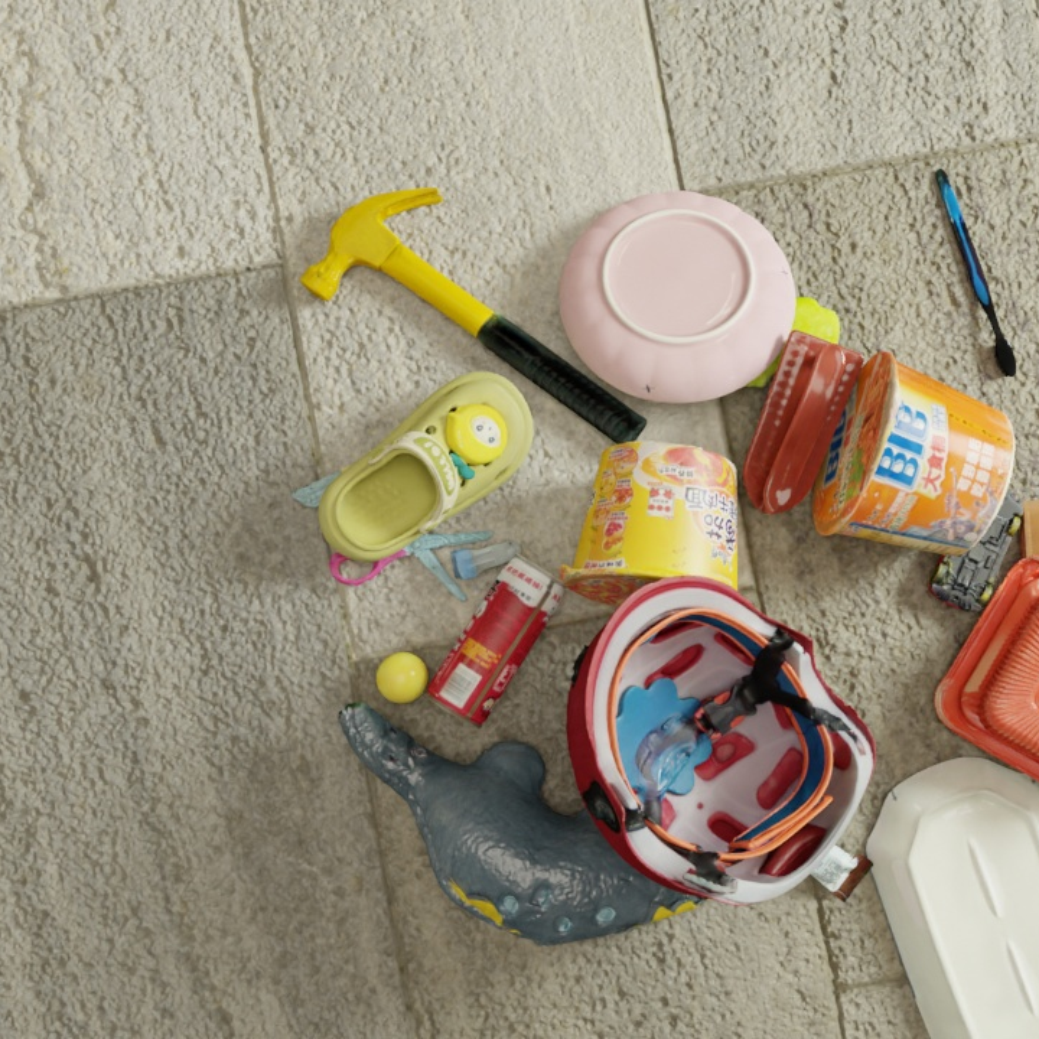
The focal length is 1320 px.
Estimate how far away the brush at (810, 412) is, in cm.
105.3
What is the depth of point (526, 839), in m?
0.973
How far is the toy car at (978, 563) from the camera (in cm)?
108.5
